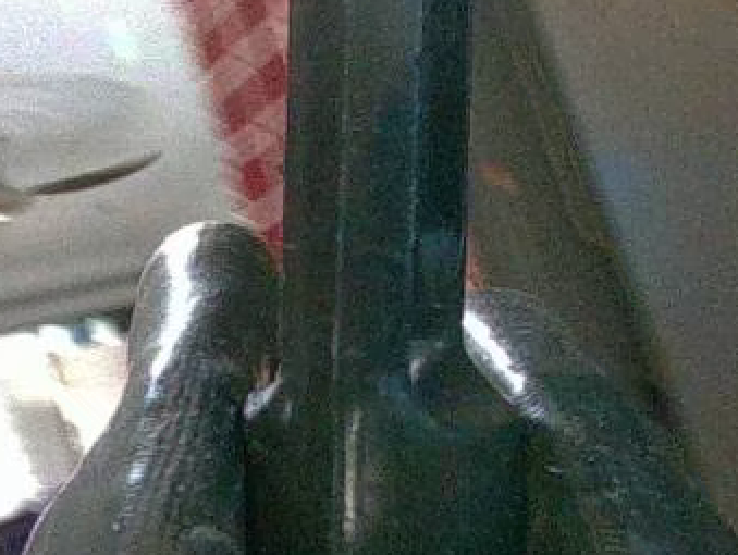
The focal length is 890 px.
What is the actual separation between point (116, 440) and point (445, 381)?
0.024m

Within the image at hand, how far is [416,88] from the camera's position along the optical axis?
0.061m

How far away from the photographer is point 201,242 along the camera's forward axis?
0.096m

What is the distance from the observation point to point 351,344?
0.200ft

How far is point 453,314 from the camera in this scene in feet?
0.208

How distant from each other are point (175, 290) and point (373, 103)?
1.35 inches

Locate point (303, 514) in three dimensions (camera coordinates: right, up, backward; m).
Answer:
(-0.005, -0.017, -0.063)

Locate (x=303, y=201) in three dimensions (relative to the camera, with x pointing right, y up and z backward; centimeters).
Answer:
(-0.5, 0.5, -6.2)

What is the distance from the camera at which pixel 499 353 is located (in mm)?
78

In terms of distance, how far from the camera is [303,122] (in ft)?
0.207

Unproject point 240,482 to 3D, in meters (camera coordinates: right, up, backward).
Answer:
(-0.009, -0.015, -0.063)

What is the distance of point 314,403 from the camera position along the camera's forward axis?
0.062 m

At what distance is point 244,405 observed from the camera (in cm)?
6.7

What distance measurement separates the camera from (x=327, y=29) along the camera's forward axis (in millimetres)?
62

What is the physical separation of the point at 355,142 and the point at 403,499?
0.081 feet

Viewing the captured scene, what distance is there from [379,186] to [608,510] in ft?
0.087

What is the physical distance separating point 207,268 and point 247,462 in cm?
3.0
